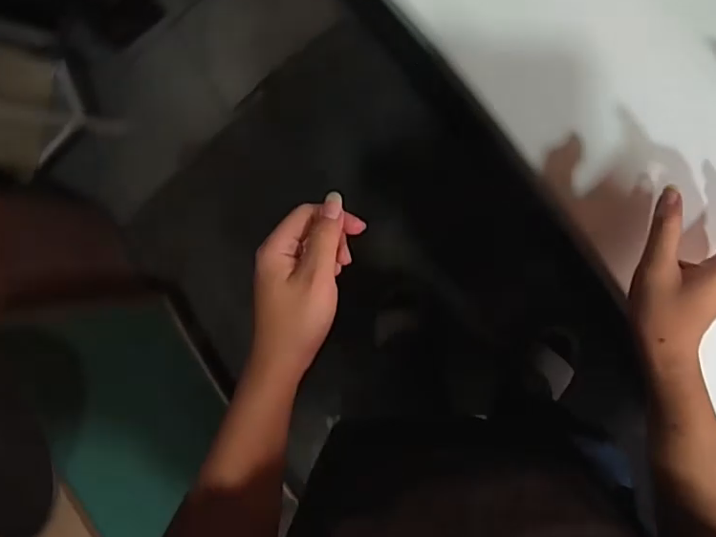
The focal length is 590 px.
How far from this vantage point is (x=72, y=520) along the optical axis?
2.474ft

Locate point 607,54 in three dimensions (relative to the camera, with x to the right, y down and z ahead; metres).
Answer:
(0.202, -0.183, 0.437)

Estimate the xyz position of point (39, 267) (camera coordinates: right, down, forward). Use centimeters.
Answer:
(-69.8, -1.0, 114.8)

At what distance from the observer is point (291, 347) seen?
397mm

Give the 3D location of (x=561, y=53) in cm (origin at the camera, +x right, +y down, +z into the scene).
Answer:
(16.5, -18.3, 44.8)

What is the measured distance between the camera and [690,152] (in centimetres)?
42.1

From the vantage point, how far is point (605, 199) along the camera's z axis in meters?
0.443

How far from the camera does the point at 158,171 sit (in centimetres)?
153.4

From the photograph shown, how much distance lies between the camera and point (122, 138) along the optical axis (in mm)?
1599

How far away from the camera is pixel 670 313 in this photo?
350 millimetres

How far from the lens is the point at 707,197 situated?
421 mm

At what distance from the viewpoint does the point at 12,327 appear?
2.955ft
